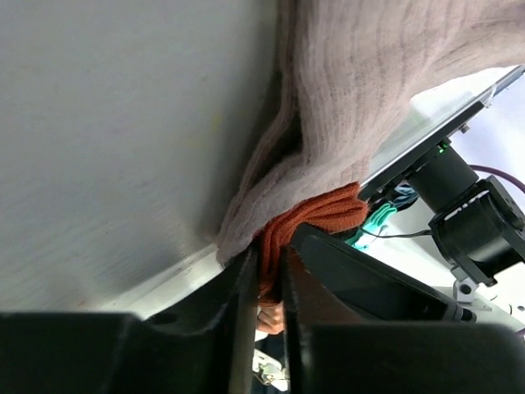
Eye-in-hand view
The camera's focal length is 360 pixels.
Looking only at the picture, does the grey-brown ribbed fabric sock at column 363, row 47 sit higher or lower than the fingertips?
higher
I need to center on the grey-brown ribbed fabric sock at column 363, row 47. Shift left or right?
right
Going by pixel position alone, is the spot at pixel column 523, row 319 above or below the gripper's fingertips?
below
